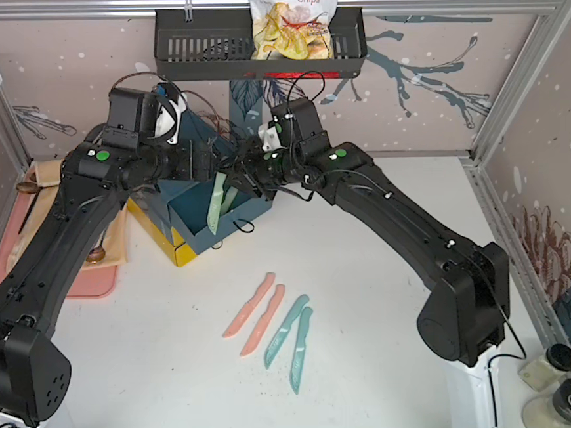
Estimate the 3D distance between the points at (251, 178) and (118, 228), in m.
0.413
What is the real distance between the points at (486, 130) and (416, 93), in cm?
21.2
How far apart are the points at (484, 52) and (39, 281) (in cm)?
106.8
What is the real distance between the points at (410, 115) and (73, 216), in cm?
97.1
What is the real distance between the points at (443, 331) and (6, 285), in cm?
48.0
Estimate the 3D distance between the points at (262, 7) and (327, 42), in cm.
13.8
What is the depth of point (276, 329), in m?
0.929
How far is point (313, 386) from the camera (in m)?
0.867
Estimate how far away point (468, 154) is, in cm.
126.6
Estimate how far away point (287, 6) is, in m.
0.844
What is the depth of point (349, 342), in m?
0.906
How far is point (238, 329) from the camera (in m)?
0.927
